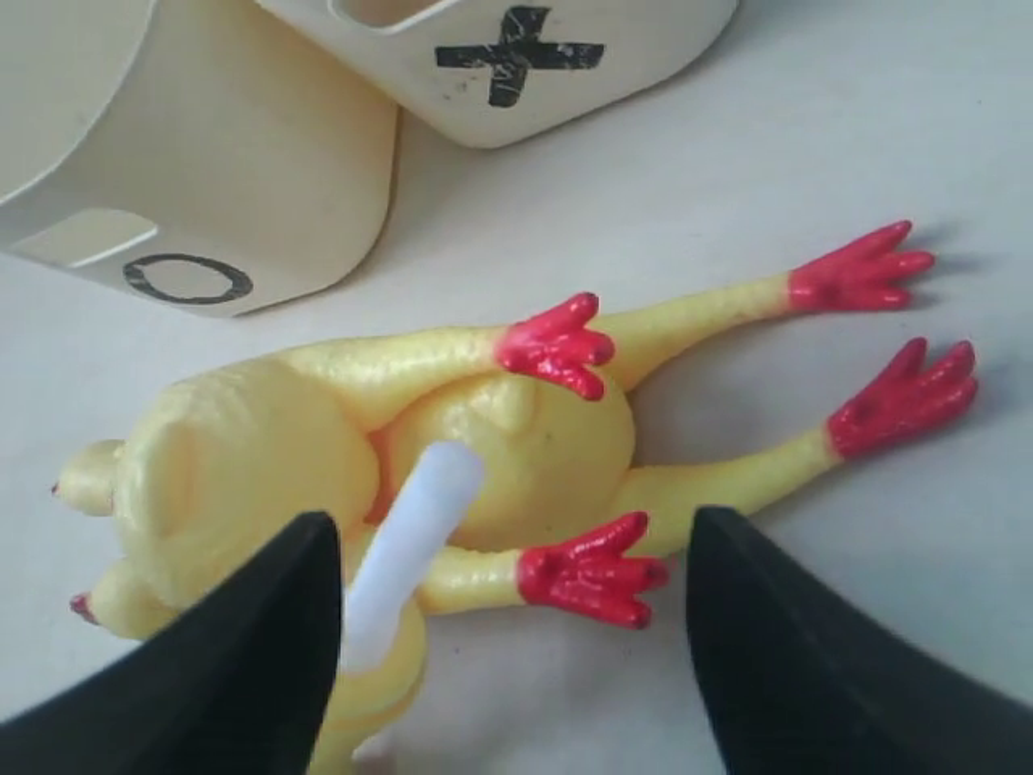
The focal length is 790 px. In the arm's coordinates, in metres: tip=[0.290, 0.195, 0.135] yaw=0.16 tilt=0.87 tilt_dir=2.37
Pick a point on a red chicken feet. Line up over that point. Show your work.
Red chicken feet: pixel (583, 577)
Spot straight below the gripper: (672, 581)
Offset right in the picture ≈ -0.025 m
Offset up in the picture ≈ 0.001 m
Picture right, in the arm's axes = (cos(yaw), sin(yaw)) = (cos(0.16), sin(0.16)) = (0.987, 0.159)
Picture up, in the arm's axes = (-sin(yaw), cos(yaw)) = (-0.159, 0.987)
Move = offset right · picture right + offset up · picture up = -0.025 · (0.987, 0.159) + 0.001 · (-0.159, 0.987) = (-0.025, -0.003) m
Target = tip + move = (0.290, 0.195) + (-0.025, -0.003) = (0.265, 0.192) m
Distance to move = √((-0.025)² + (-0.003)²) = 0.025 m
Lined up before moving (within 0.02 m)? 0.025 ≥ 0.02, so no
